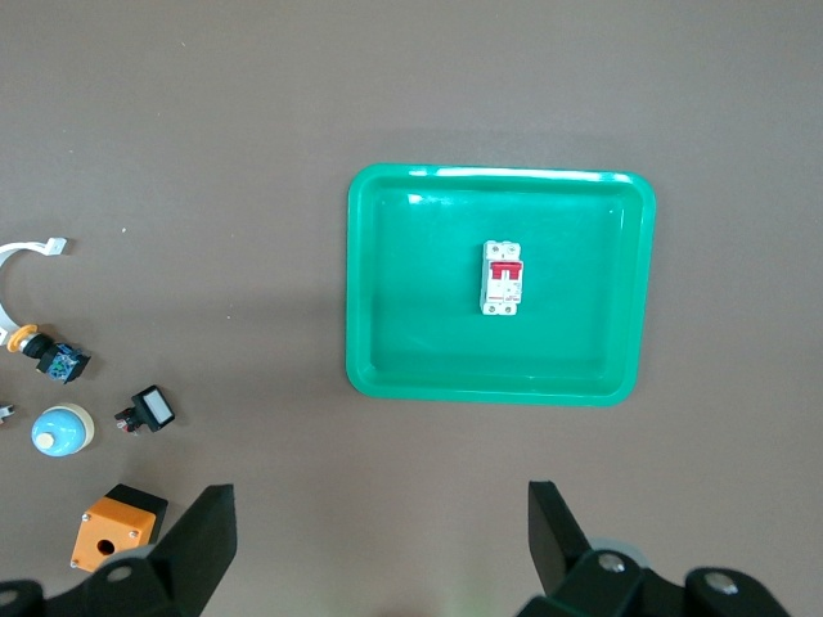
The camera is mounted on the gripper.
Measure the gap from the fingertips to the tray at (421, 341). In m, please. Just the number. 0.431
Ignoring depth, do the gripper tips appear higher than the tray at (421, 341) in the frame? no
